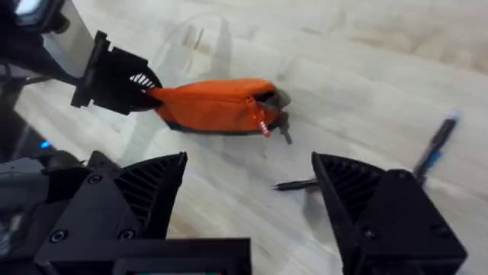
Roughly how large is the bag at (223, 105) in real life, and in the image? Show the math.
True size ~ 18.2 cm
Edge pixels: (163, 102), (280, 108)
Size in pixels = sqrt((280 - 163)**2 + (108 - 102)**2) = 117 px
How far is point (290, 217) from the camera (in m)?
0.405
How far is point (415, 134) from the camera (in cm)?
34.8
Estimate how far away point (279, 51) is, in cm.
45.8
